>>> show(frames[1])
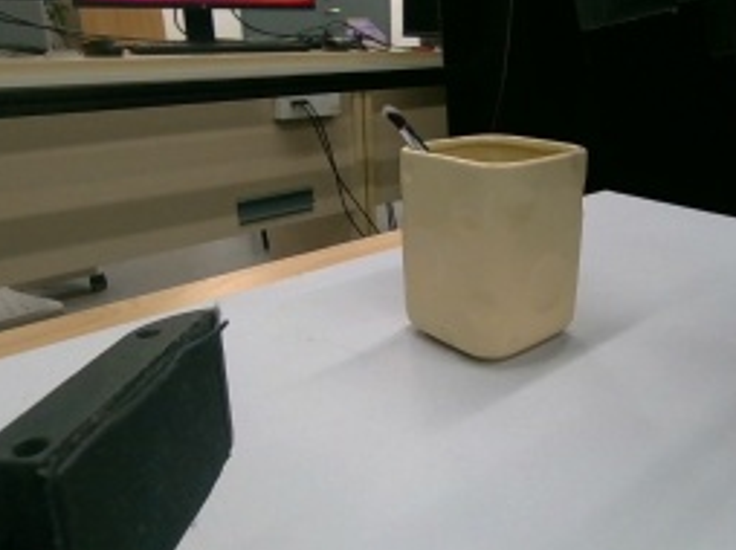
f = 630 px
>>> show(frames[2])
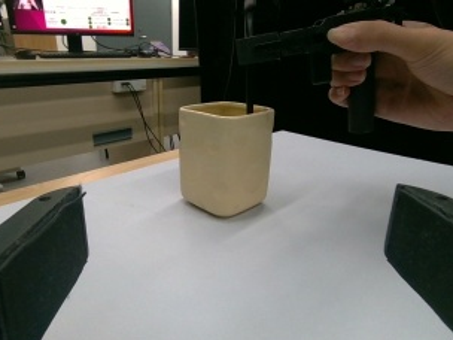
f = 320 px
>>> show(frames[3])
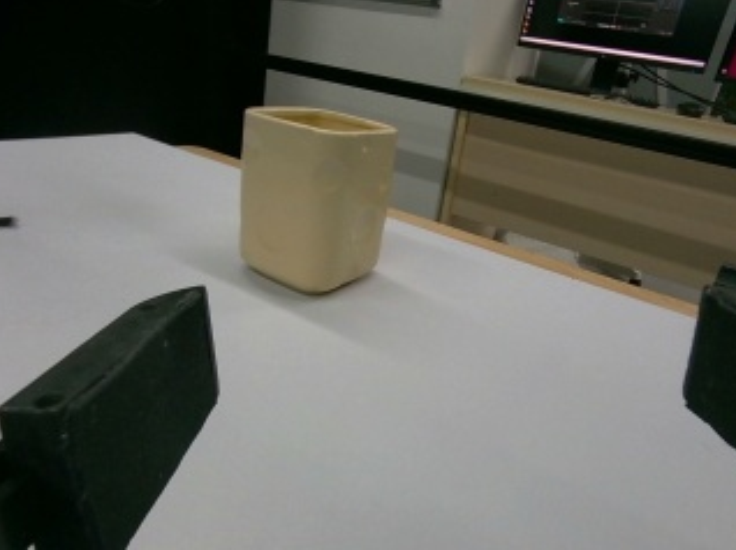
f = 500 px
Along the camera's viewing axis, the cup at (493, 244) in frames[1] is 0.312 meters out.
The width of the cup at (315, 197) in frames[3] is 0.099 meters.
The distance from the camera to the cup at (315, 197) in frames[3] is 0.303 meters.
